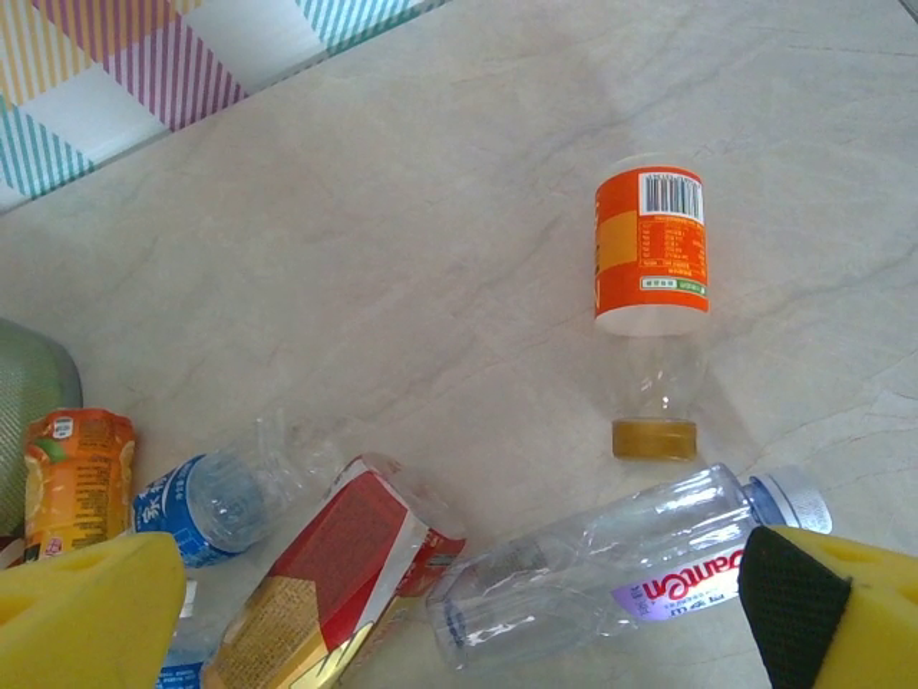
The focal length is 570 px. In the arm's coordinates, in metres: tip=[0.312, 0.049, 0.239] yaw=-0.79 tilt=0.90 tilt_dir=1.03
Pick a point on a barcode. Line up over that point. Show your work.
Barcode: pixel (667, 194)
Going straight down, the gripper lands at: (580, 574)
Gap right in the image ≈ 0.064 m
Gap up in the image ≈ 0.178 m
Image right, in the arm's axes = (cos(yaw), sin(yaw)) = (cos(-0.79), sin(-0.79)) = (0.704, -0.710)
Image up, in the arm's axes = (-sin(yaw), cos(yaw)) = (0.710, 0.704)
Move = gap right × image right + gap up × image up = 0.064 × (0.704, -0.710) + 0.178 × (0.710, 0.704) = (0.171, 0.080) m
New position = tip + move = (0.312, 0.049) + (0.171, 0.080) = (0.483, 0.129) m
Distance to move = √(0.171² + 0.080²) = 0.189 m
Lined up already (within 0.02 m)? 0.189 ≥ 0.02, so no
